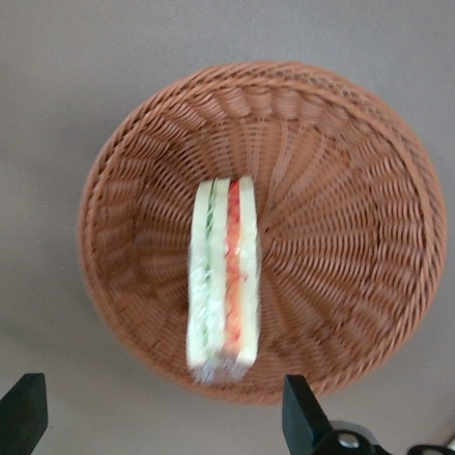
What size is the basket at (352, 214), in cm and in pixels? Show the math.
Actual size ~ 28.7 cm
Edge pixels: (79, 232), (446, 232)
Size in pixels = 446 - 79 = 367 px
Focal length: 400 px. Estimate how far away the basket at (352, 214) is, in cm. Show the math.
Depth = focal length * actual size / size in pixels = 400 * 28.7 / 367 = 31.3 cm
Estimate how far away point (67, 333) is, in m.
0.440
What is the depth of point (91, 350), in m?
0.444
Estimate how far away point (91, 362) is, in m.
0.449
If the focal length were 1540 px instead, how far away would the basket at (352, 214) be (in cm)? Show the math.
Depth = focal length * actual size / size in pixels = 1540 * 28.7 / 367 = 120.4 cm
